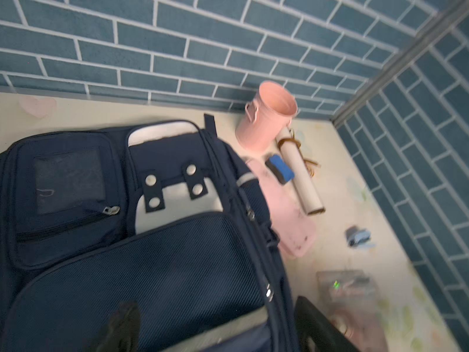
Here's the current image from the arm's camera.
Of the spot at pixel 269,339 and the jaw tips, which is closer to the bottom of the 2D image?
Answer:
the spot at pixel 269,339
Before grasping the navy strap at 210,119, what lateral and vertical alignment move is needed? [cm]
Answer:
left: 0.8 centimeters, up: 1.7 centimeters
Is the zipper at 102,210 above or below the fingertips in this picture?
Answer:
above
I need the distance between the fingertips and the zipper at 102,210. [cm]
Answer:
23.4 centimeters
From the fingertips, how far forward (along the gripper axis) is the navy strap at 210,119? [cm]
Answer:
44.7 centimeters
